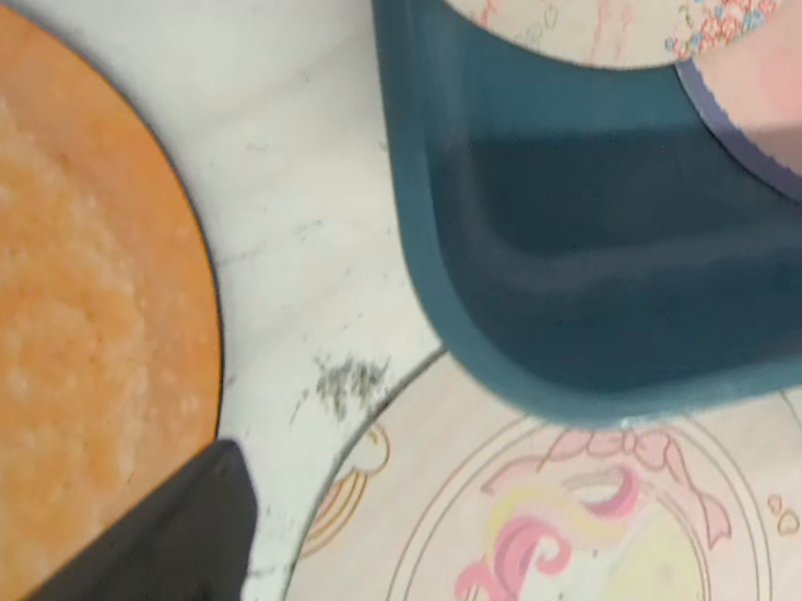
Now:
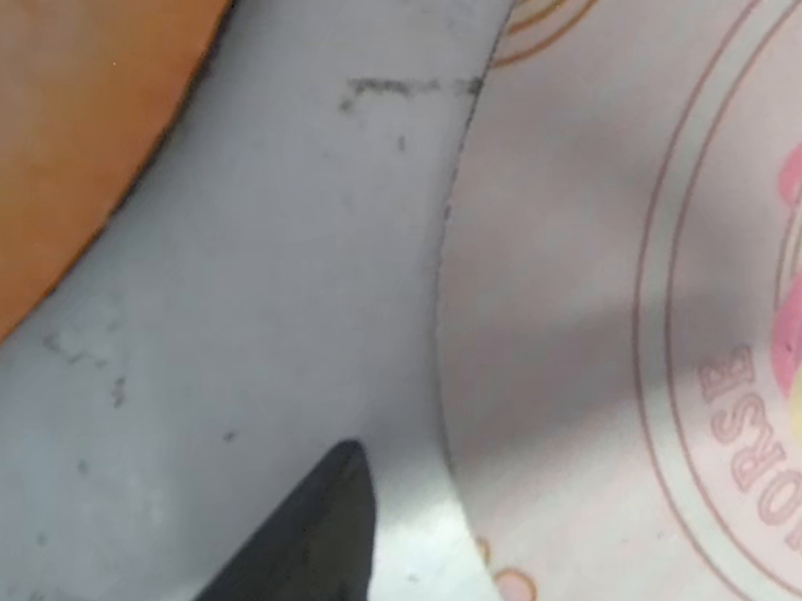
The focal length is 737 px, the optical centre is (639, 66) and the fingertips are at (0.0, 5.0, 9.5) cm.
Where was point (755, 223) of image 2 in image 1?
out of view
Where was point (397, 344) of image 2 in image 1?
out of view
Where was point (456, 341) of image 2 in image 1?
out of view
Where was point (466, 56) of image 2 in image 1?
[287, 553]
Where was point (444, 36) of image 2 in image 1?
[277, 545]
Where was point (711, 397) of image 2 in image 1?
out of view
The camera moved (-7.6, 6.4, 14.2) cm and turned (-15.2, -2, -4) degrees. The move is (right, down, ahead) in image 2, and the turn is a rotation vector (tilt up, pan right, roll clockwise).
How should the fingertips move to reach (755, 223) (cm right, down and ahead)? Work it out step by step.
In image 1: out of view, so can't triangulate
Depth by eye ≈ 11.1 cm
Right of the camera ≈ 1.7 cm
Down from the camera ≈ 2.2 cm
From the fingertips = (right, down, depth) - fingertips = (1.7, 2.2, 11.1) - (0.0, 5.0, 9.5) = (1.7, -2.8, 1.6) cm
Would closing now pinch that exact spot? no
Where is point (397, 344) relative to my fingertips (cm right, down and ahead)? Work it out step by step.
In image 1: out of view, so can't triangulate
Depth by eye ≈ 9.5 cm
Right of the camera ≈ -3.1 cm
Down from the camera ≈ 3.4 cm
From the fingertips = (right, down, depth) - fingertips = (-3.1, 3.4, 9.5) - (0.0, 5.0, 9.5) = (-3.1, -1.6, 0.0) cm
Would closing now pinch that exact spot? maybe
